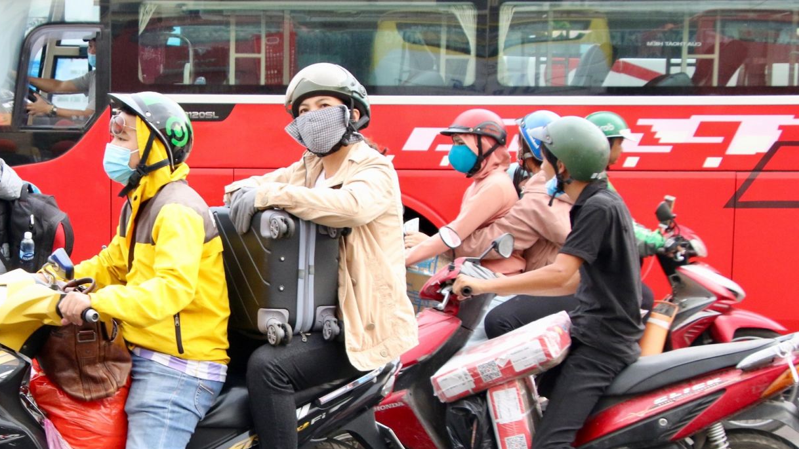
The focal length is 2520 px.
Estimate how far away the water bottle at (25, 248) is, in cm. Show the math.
Opposite edges: (28, 231), (26, 270)
Actual size ≈ 15.7 cm
Size in the image = √((28 − 26)² + (270 − 231)²) = 39 px
Depth = focal length × actual size ÷ size in the image = 2520 × 15.7 ÷ 39 = 1014.5 cm
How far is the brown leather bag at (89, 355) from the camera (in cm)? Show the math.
Opposite edges: (37, 359), (131, 359)
Actual size ≈ 29.0 cm
Size in the image = 131 − 37 = 94 px
Depth = focal length × actual size ÷ size in the image = 2520 × 29.0 ÷ 94 = 777.4 cm
